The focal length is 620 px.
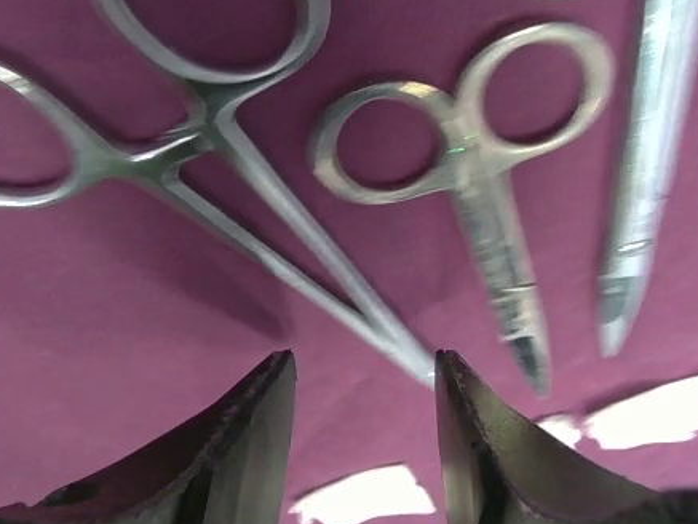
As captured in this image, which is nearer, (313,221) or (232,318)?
(313,221)

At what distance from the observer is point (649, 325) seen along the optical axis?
6.93 inches

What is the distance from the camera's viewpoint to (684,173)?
124 mm

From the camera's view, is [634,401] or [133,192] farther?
[634,401]

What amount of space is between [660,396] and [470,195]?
14.9 cm

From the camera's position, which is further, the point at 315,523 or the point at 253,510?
the point at 315,523

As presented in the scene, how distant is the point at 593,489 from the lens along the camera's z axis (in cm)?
7.0

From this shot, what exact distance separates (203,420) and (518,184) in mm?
73

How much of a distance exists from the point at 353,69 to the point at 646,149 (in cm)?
6.0

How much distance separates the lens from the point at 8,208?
11.1 cm

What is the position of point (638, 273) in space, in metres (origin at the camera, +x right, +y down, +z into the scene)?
(0.071, 0.003, 0.148)

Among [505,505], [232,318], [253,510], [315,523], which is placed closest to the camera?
[505,505]

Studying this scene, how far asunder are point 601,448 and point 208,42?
0.241 meters

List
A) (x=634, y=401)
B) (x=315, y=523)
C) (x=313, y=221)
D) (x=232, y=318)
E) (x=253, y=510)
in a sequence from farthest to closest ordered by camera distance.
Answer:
1. (x=315, y=523)
2. (x=634, y=401)
3. (x=232, y=318)
4. (x=313, y=221)
5. (x=253, y=510)

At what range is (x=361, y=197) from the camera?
4.63 inches

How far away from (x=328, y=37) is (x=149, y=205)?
0.046 metres

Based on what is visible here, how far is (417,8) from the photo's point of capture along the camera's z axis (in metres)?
0.089

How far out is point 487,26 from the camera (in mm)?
92

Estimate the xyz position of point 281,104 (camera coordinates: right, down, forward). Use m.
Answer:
(-0.011, -0.025, 0.100)

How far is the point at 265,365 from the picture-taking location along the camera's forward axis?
0.136 metres

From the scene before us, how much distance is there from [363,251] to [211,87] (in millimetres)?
51

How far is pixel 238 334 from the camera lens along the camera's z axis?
15.2 cm

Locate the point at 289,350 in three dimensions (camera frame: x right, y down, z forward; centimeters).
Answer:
(-1.5, 2.2, 15.8)
